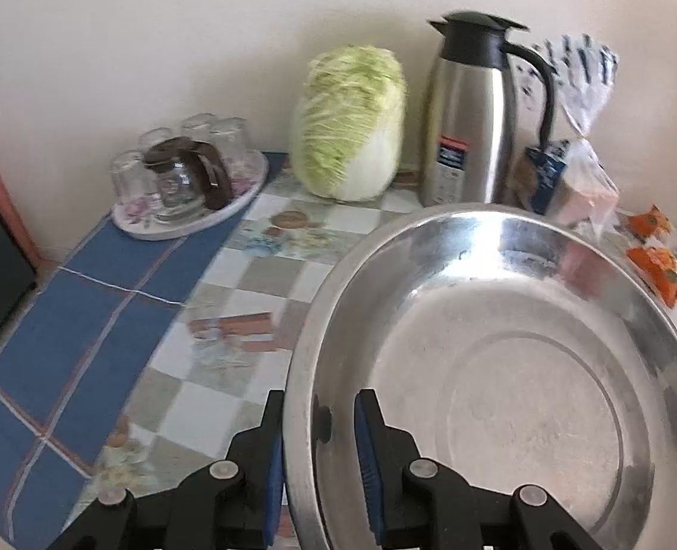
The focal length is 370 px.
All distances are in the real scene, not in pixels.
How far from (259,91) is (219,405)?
0.51m

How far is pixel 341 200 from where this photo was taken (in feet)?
1.63

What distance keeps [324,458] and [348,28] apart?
559mm

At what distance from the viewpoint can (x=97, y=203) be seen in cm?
86.0

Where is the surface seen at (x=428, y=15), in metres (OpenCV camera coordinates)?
(0.134, -0.377, 0.418)

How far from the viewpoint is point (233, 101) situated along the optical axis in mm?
586

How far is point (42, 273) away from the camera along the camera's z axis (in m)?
1.13

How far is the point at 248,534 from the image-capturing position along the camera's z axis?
60mm

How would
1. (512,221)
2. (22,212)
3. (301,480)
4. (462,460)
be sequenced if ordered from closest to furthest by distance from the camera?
(301,480), (462,460), (512,221), (22,212)

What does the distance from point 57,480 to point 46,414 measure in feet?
0.29

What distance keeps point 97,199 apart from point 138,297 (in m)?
0.66

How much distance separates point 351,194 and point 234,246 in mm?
169

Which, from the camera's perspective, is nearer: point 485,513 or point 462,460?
point 485,513

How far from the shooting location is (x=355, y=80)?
374 millimetres

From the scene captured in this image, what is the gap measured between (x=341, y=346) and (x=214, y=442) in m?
0.21

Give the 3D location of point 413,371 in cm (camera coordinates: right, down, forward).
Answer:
(3.4, 4.2, 15.5)

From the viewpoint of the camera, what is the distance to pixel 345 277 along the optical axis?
0.14 metres

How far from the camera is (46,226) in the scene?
1.02m

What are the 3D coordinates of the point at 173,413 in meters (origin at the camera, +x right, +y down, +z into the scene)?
(-0.153, 0.127, 0.297)

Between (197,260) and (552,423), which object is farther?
(197,260)

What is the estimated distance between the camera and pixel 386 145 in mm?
434

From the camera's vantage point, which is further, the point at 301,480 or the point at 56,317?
the point at 56,317

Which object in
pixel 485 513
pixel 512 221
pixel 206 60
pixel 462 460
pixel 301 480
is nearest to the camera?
pixel 485 513
